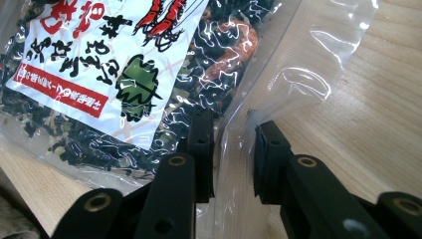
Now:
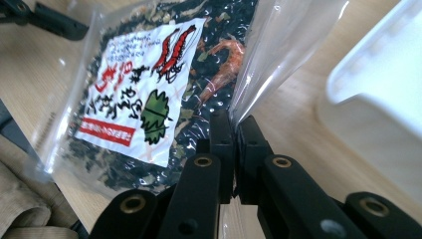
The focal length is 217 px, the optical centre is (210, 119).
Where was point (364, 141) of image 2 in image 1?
out of view
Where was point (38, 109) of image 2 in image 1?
out of view
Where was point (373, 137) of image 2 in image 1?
out of view
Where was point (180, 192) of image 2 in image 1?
on the gripper
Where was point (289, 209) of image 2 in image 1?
on the gripper
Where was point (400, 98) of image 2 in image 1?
out of view
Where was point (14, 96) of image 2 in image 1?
out of view
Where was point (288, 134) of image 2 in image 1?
[379, 107]
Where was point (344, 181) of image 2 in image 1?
out of view
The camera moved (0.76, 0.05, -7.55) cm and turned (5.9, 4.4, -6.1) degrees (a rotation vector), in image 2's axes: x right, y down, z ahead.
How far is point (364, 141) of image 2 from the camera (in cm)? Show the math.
In image 1: out of view, so can't triangulate
Estimated depth ≈ 15.8 cm
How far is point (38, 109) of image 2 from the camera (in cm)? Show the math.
In image 1: out of view, so can't triangulate
Estimated depth ≈ 23.5 cm
